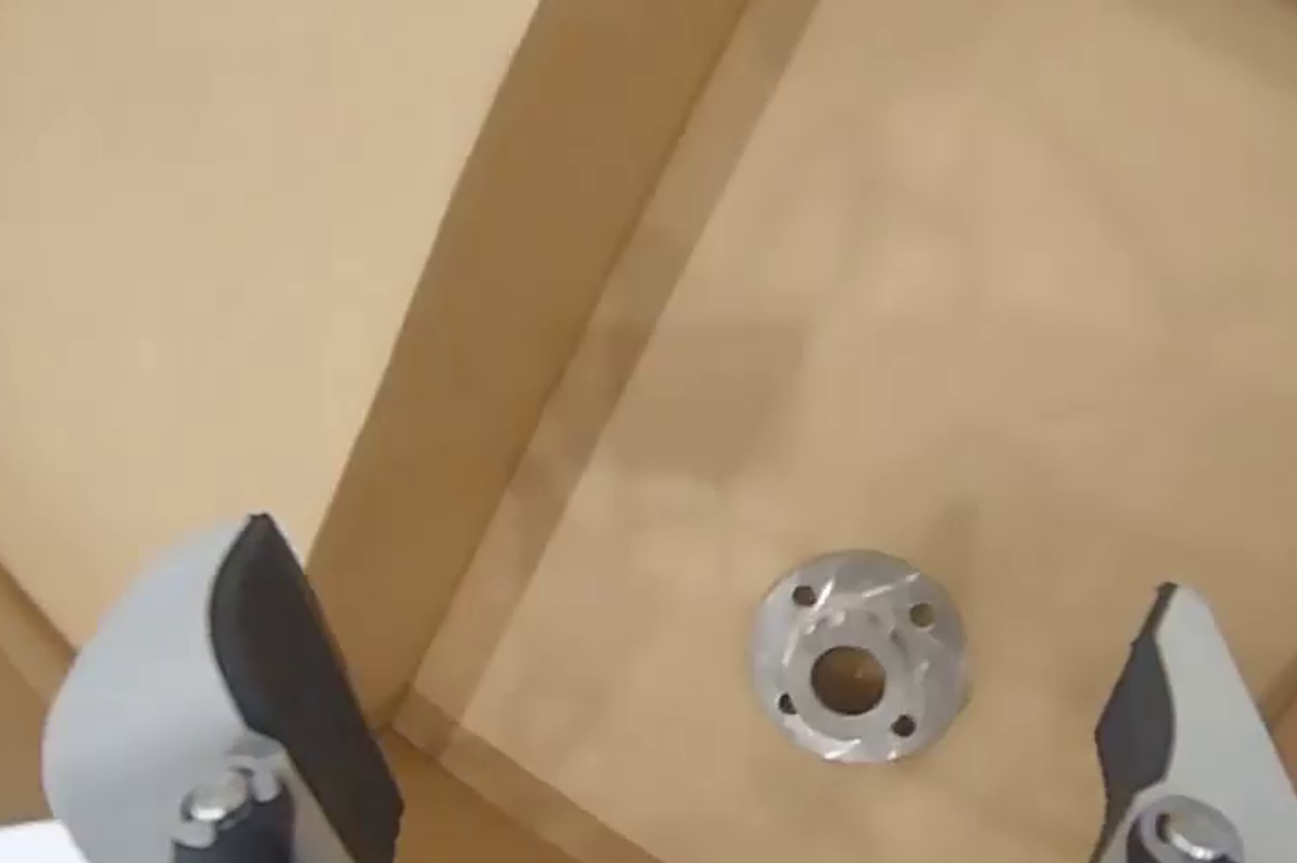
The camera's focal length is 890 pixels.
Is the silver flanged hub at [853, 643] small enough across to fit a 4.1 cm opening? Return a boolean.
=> false
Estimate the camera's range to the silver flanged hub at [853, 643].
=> Estimated at 229 mm.
